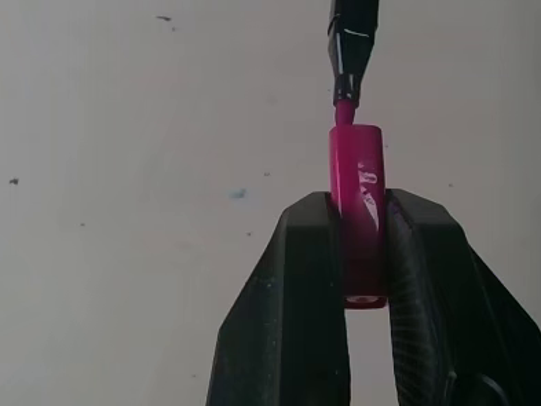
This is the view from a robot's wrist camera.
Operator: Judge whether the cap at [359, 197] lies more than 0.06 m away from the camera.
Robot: yes
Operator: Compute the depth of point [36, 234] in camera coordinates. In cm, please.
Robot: I'd estimate 17.2 cm.
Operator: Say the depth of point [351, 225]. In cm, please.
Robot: 9.4 cm, roughly.
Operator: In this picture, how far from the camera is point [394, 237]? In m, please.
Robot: Maybe 0.087 m.
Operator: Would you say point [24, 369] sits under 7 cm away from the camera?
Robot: no
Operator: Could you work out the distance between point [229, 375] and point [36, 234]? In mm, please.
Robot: Somewhere around 127 mm.
